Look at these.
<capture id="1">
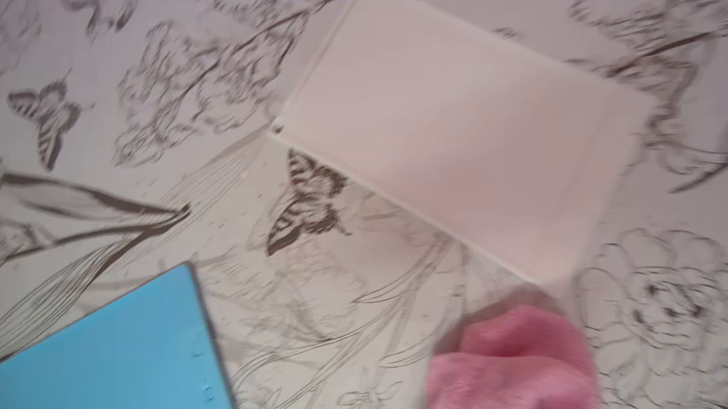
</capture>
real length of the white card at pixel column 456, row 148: 257 millimeters.
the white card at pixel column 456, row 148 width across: 152 millimeters.
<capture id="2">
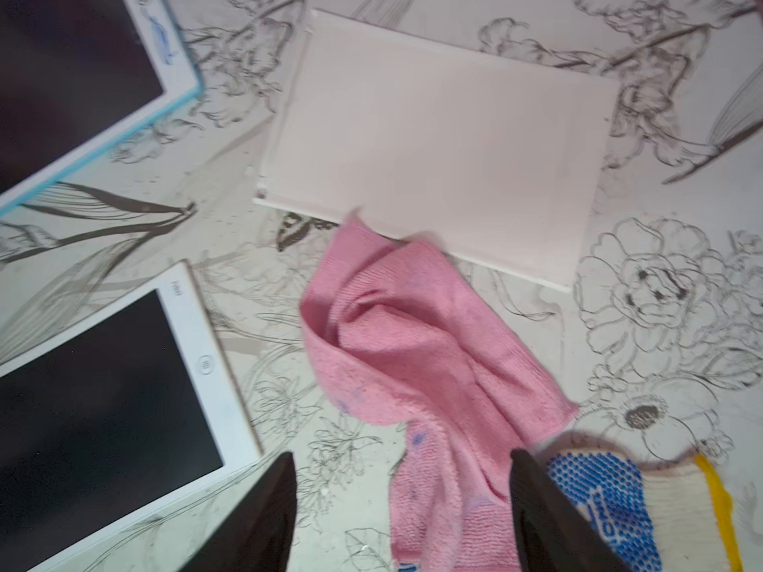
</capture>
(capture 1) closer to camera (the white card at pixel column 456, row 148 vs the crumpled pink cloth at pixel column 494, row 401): The crumpled pink cloth.
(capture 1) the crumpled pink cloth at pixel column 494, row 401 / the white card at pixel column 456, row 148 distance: 167 millimeters.
